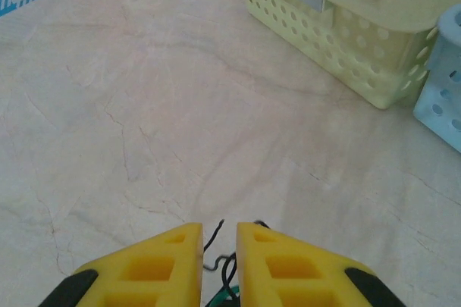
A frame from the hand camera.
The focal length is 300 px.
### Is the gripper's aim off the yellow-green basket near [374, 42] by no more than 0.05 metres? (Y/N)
N

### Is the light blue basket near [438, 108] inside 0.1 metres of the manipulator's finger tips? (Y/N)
N

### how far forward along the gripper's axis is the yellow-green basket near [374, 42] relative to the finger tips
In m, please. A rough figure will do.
about 0.13 metres

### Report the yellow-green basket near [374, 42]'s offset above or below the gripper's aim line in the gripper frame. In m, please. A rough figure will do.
up 0.04 metres

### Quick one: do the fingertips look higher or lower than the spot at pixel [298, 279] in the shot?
higher

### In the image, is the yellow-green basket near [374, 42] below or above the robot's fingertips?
above

